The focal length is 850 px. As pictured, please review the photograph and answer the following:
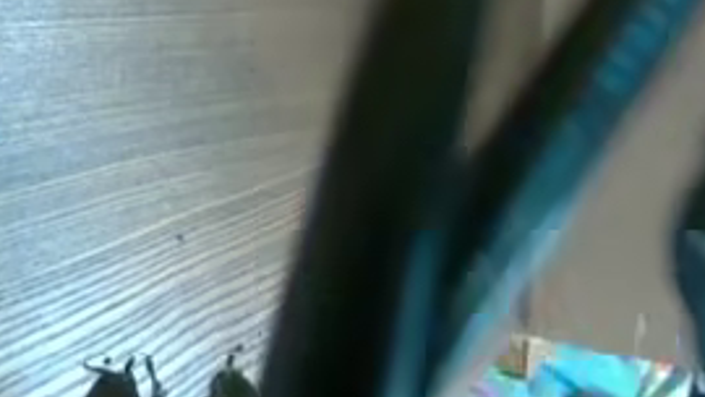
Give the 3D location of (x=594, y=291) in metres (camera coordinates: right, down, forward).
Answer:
(0.238, 0.091, 0.941)

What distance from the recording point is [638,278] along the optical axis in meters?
0.92

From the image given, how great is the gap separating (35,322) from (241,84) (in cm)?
16.7

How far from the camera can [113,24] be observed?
343 millimetres

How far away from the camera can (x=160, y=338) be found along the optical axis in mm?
404

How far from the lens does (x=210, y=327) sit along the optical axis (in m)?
0.44

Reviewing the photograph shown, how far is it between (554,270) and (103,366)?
26.06 inches

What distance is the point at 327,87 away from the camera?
0.51 metres

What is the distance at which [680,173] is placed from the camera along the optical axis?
86.9 cm

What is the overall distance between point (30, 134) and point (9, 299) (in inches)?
2.54

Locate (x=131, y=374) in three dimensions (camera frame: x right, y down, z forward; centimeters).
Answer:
(-10.3, 8.2, 39.0)

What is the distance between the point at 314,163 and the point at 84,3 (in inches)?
8.40

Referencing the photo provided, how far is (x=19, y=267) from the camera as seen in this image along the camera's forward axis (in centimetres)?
31.7

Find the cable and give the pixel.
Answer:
(594, 116)

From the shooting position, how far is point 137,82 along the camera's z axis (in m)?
0.36
